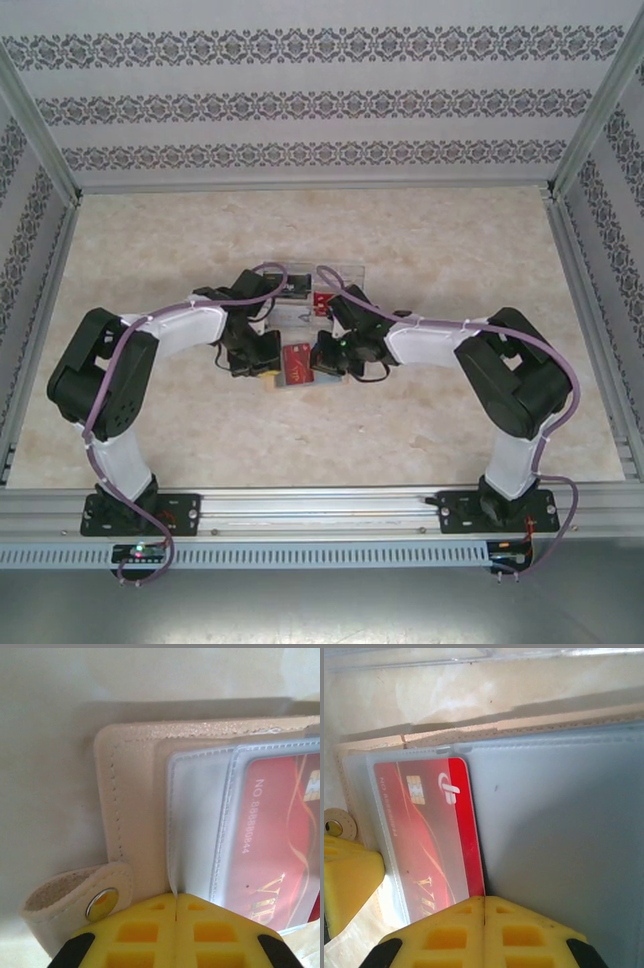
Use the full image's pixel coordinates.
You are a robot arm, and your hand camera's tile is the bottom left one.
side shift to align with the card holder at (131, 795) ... Left: 1.2 centimeters.
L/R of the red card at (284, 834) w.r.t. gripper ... Right.
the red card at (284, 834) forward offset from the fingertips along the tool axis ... 1.0 centimeters.
